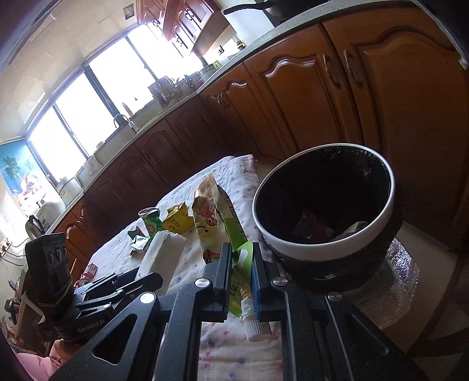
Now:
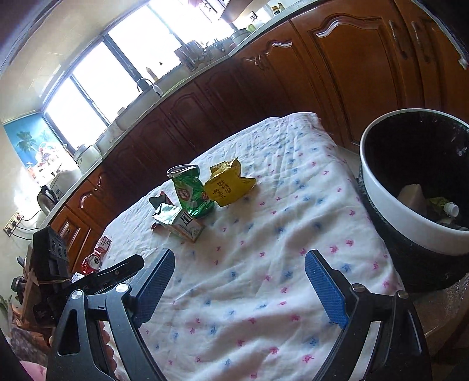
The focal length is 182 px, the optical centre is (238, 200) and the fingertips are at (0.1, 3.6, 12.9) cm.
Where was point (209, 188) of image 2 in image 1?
[166, 225]
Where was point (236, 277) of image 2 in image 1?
[181, 280]
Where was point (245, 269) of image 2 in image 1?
[186, 275]
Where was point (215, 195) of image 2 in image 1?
[170, 229]
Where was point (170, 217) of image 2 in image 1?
[142, 245]
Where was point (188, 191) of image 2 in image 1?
[153, 226]
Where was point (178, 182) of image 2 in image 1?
[146, 220]
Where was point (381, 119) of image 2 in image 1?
[288, 161]
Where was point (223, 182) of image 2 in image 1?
[174, 220]
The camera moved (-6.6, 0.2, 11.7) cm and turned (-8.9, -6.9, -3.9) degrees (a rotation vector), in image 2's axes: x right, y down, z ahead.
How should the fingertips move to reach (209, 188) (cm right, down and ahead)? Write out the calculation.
In image 1: (166, 225)
Lens distortion: too large to triangulate
Depth ~ 24.6 cm
Right of the camera = (x - centre x) * depth / focal length = (209 - 238) * 24.6 / 182 = -3.9 cm
Down from the camera = (y - centre y) * depth / focal length = (188 - 200) * 24.6 / 182 = -1.6 cm
Offset = (right, down, depth) - fingertips = (-3.9, -1.6, 24.6) - (0.1, 3.6, 12.9) = (-4.0, -5.2, 11.7) cm
Between the fingers? no
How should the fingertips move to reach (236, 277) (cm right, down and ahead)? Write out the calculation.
In image 1: (181, 280)
Lens distortion: too large to triangulate
Depth ~ 17.5 cm
Right of the camera ~ -0.2 cm
Down from the camera ~ 8.0 cm
Offset = (right, down, depth) - fingertips = (-0.2, 8.0, 17.5) - (0.1, 3.6, 12.9) = (-0.3, 4.4, 4.6) cm
Between the fingers? no
